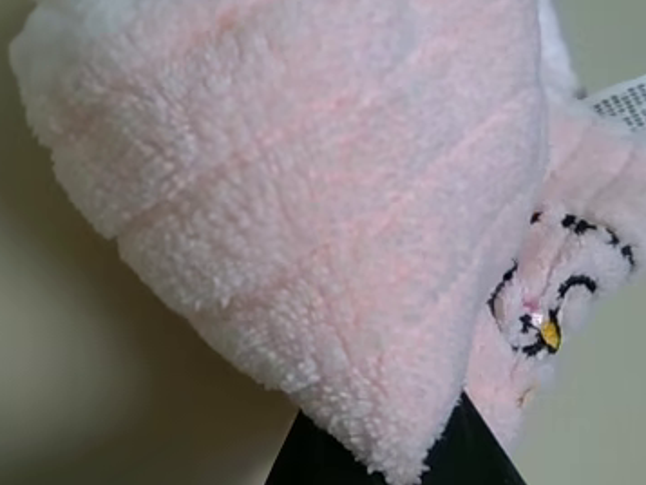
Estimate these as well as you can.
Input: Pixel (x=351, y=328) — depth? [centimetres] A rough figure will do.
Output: Around 8 centimetres
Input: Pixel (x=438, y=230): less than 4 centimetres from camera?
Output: No
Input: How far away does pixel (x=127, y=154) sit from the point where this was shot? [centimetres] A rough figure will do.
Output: Around 8 centimetres
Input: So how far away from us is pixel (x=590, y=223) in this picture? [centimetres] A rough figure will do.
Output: Around 13 centimetres
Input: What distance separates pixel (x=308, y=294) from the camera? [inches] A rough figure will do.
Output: Around 3 inches
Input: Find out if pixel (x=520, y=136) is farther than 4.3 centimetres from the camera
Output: Yes
